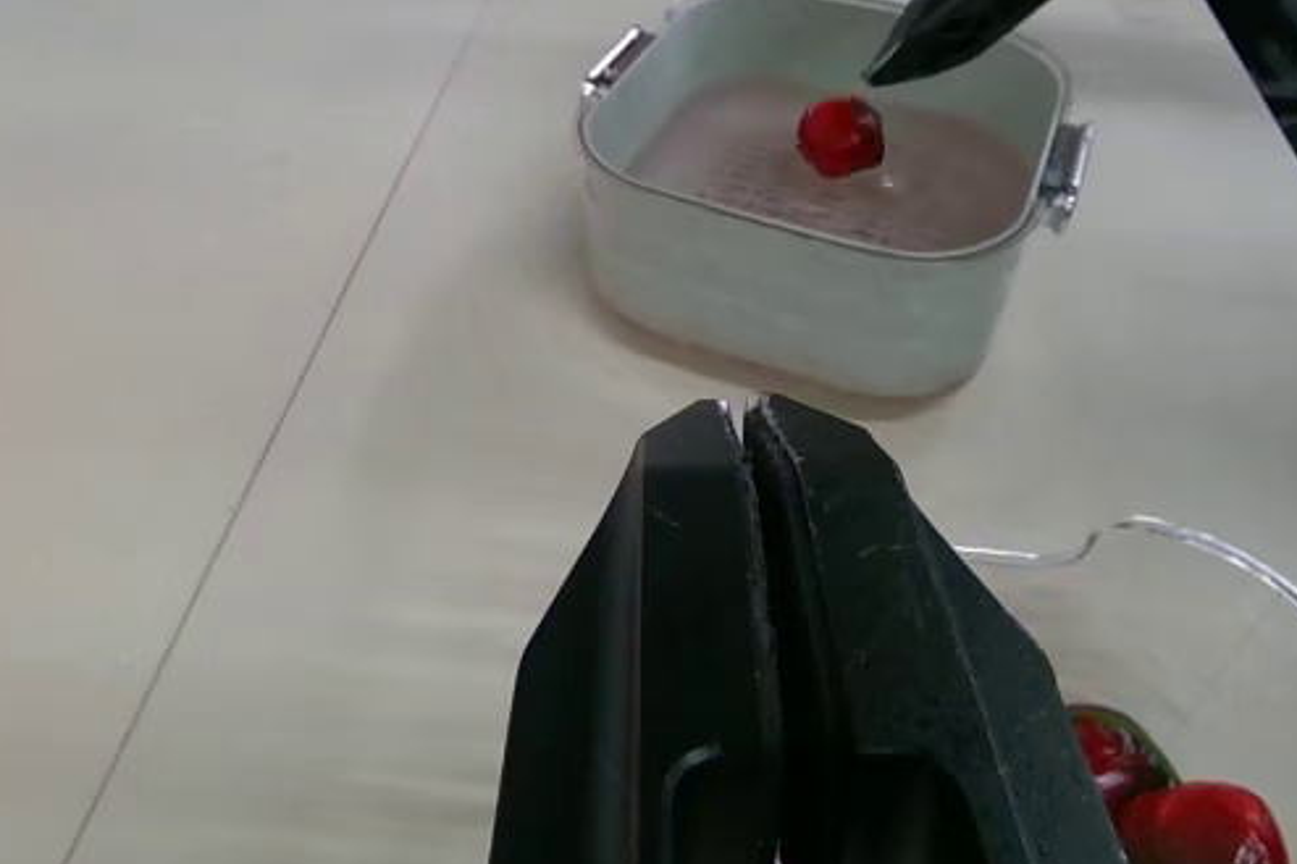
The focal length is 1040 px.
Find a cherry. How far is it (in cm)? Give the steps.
Location: (841, 137)
Edge pixels: (799, 137), (883, 137)
Span in pixels = 883 - 799 = 84 px
Actual span ≈ 3.0 cm
Depth = focal length · actual span / span in pixels = 1040 · 3.0 / 84 = 37.1 cm
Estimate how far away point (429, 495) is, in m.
0.318
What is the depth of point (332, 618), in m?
0.287
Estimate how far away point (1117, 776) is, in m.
0.233
